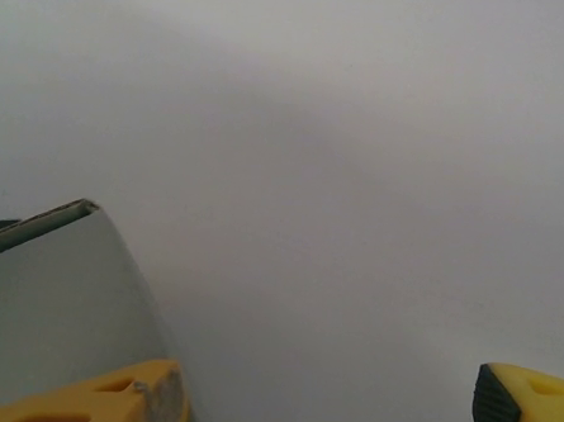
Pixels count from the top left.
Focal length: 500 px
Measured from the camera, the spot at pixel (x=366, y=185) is 20.3 centimeters away.
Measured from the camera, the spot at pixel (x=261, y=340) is 19.4 centimeters away.
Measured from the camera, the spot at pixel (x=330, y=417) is 18.2 centimeters away.
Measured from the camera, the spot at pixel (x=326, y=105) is 21.6 centimeters away.
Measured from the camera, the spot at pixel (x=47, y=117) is 24.2 centimeters away.
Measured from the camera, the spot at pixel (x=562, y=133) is 19.3 centimeters away.
